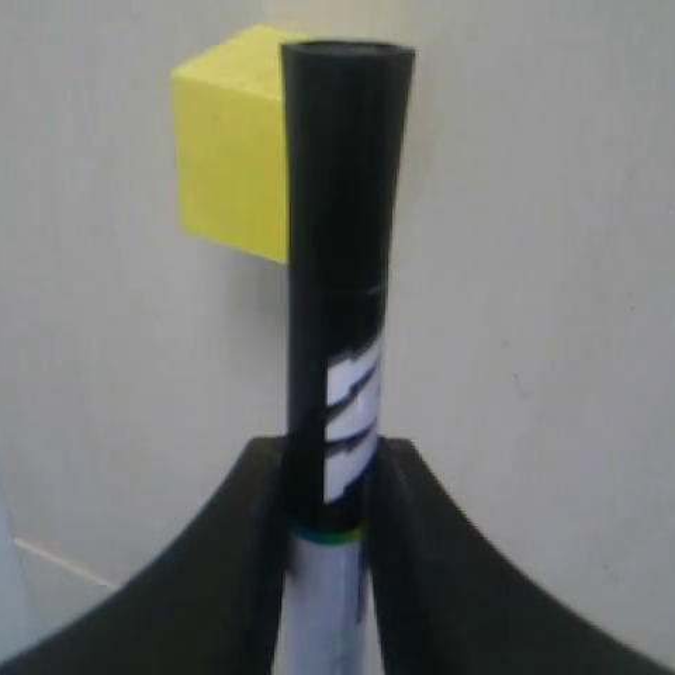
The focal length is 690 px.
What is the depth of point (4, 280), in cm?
41.2
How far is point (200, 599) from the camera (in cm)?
7.1
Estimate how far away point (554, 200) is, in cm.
25.3
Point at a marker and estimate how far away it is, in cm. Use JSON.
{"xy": [339, 281], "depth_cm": 8.6}
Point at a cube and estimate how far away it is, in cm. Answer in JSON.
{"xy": [231, 156], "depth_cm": 22.5}
